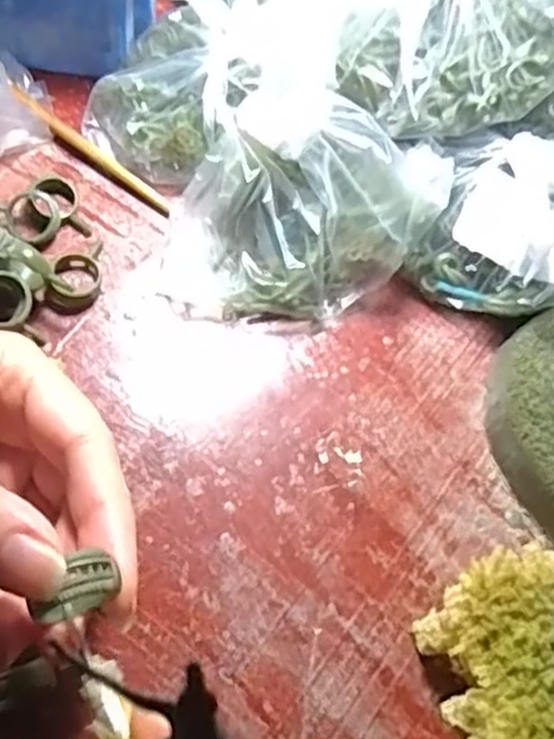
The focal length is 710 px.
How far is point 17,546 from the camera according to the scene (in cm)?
17.1

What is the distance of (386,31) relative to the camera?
28.7 centimetres

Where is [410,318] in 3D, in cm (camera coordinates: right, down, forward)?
(5.8, -2.5, 32.3)

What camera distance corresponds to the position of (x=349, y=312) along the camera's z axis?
1.049 feet

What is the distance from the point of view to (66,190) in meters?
0.320

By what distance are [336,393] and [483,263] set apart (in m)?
0.083

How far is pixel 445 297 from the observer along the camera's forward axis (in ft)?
1.042

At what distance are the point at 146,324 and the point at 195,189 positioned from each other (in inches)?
2.47

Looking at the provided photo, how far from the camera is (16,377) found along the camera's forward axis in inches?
8.41

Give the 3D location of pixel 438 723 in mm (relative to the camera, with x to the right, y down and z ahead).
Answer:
(51, 112, 264)

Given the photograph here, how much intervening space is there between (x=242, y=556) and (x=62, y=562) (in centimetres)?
11.0

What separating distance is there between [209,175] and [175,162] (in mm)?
33

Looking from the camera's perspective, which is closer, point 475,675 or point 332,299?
point 475,675

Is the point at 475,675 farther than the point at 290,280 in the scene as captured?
No

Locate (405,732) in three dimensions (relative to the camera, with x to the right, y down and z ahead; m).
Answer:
(0.040, 0.114, 0.261)

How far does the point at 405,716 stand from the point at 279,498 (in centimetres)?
7.9

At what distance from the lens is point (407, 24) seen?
0.935ft

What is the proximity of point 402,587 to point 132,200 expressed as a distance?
0.652ft

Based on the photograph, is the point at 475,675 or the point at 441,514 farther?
the point at 441,514

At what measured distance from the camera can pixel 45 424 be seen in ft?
0.707

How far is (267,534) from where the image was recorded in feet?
0.911
